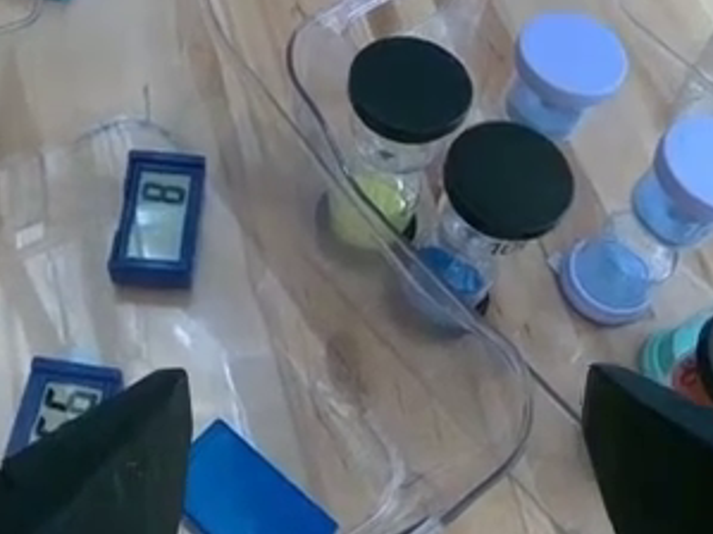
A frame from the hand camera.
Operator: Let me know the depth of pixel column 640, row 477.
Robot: 9.2cm
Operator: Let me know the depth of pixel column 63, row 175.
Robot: 35.9cm
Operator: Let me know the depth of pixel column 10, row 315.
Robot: 32.1cm
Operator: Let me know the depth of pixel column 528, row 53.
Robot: 30.4cm
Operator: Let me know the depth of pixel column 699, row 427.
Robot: 8.5cm
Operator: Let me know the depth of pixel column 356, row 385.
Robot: 33.3cm
